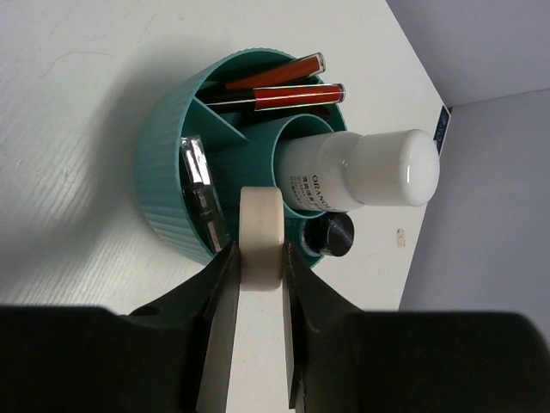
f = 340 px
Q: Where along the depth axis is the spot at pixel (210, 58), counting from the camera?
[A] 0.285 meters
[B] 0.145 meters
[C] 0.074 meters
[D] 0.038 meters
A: A
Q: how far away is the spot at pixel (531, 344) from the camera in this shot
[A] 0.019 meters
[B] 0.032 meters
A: B
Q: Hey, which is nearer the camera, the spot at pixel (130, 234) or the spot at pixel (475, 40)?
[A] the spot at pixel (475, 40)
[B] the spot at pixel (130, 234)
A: B
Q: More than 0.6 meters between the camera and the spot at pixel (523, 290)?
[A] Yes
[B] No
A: B
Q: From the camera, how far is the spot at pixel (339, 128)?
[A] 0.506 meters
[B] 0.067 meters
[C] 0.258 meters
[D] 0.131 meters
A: C
